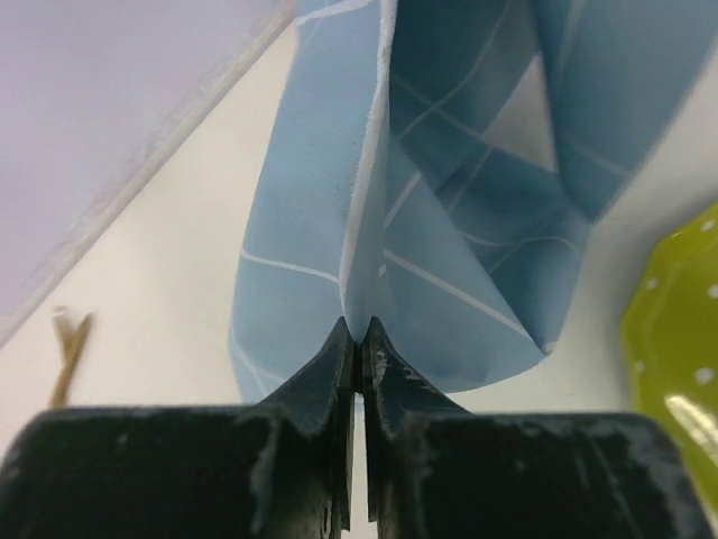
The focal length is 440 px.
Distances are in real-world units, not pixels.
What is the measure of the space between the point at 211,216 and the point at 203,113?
12.9cm

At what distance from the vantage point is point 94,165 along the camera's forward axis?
457mm

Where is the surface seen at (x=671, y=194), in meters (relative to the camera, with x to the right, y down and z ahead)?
(0.188, -0.045, 0.267)

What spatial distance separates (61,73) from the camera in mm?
387

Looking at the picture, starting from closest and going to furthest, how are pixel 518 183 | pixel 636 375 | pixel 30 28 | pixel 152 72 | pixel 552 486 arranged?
pixel 552 486 → pixel 636 375 → pixel 518 183 → pixel 30 28 → pixel 152 72

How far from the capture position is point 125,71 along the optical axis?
0.41 m

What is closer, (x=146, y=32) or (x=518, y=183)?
(x=518, y=183)

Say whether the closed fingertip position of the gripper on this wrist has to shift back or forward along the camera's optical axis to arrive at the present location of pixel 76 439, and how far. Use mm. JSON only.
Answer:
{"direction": "back", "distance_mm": 117}

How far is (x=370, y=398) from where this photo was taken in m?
0.09

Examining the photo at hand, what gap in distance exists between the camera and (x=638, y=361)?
0.24 metres

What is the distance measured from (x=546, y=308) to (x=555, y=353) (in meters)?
0.03

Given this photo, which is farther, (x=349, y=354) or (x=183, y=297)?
(x=183, y=297)

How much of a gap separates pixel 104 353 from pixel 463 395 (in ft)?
1.23

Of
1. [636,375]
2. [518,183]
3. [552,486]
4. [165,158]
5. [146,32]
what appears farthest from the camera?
[165,158]

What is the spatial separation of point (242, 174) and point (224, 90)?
4.56 inches

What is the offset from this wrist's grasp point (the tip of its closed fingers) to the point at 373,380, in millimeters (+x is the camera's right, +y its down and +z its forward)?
(4, 4, -58)

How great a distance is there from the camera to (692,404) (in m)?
0.23

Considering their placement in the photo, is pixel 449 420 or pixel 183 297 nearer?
pixel 449 420

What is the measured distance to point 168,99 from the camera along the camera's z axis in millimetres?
456

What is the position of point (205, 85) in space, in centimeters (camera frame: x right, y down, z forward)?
(-17.2, -19.7, 46.8)

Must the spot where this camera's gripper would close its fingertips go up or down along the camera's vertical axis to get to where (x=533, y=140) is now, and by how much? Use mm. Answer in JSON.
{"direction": "up", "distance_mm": 108}

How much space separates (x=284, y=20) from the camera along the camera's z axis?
46.5cm

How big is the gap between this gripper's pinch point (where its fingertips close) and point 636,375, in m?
0.18

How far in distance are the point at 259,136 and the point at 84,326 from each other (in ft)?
0.92

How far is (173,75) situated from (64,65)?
0.09 m

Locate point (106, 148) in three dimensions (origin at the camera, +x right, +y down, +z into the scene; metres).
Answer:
(-0.271, -0.125, 0.453)

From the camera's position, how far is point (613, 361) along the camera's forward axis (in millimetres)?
257
